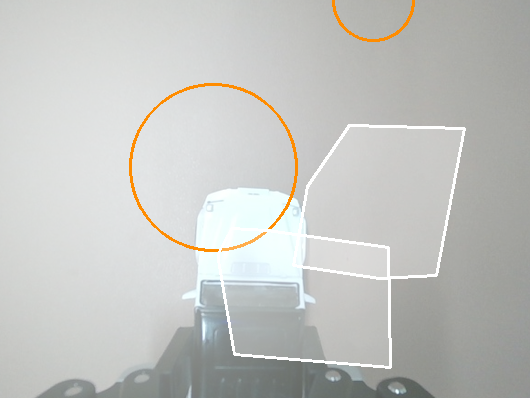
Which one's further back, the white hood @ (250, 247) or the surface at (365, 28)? The surface at (365, 28).
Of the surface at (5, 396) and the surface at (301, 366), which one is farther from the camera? The surface at (5, 396).
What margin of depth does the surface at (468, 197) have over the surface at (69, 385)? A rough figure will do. 80 millimeters.
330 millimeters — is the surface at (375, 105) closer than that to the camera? Yes.
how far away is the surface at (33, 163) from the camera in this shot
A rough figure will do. 183 millimeters.
